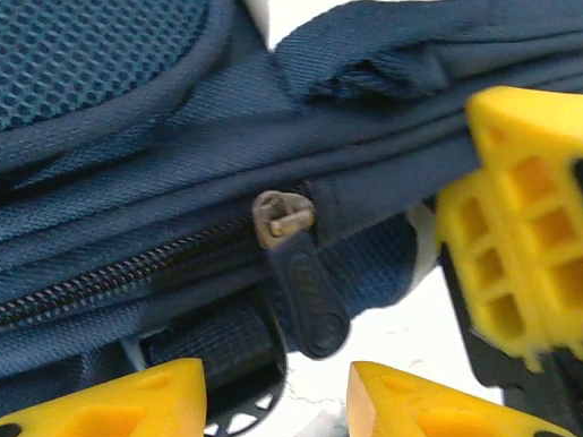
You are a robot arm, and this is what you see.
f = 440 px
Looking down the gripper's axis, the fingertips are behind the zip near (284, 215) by 0.02 metres.
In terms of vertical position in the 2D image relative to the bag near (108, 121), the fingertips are further down.
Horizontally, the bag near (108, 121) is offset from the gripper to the left.
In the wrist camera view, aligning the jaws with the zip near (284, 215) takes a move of 0.00 metres to the right and 0.03 metres up.
